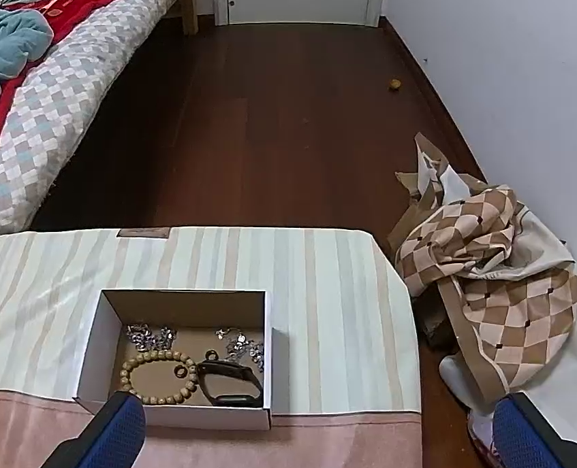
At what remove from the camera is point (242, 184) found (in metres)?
1.245

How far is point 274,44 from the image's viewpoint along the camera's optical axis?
1.945 meters

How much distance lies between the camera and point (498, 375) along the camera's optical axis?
62.3 centimetres

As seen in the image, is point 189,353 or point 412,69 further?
point 412,69

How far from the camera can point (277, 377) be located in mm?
401

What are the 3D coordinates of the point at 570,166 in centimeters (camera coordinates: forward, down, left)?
(75.5, -16.1, -60.3)

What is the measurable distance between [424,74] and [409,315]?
58.07 inches

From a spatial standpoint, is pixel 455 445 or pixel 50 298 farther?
pixel 455 445

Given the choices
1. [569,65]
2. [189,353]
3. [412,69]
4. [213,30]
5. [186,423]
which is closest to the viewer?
[186,423]

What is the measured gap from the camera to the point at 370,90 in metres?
1.648

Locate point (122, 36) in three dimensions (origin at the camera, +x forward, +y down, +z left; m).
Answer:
(1.031, -0.566, 0.473)

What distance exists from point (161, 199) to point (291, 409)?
0.943 metres

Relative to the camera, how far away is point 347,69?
1.776m

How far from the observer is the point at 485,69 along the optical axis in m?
1.110

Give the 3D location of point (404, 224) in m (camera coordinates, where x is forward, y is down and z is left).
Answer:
(0.935, -0.023, -0.263)

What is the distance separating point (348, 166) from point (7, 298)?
1.062 m

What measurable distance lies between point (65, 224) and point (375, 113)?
3.769 ft

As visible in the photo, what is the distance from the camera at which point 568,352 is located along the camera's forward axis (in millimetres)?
670

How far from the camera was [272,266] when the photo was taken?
0.492 metres

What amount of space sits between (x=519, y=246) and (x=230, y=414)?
0.702 metres

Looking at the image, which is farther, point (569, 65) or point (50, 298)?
point (569, 65)

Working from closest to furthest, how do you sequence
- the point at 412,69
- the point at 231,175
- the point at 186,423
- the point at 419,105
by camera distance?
the point at 186,423, the point at 231,175, the point at 419,105, the point at 412,69

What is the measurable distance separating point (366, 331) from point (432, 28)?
148.7cm
